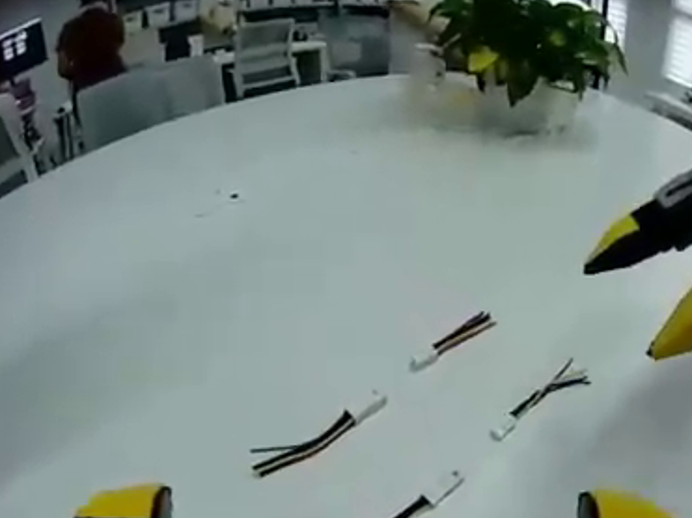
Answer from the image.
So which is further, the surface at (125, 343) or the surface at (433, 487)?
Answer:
The surface at (125, 343), by depth.
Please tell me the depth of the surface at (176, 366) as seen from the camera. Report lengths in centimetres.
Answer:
26.6cm from the camera.
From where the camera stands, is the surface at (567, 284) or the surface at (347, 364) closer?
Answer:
Should be the surface at (347, 364).
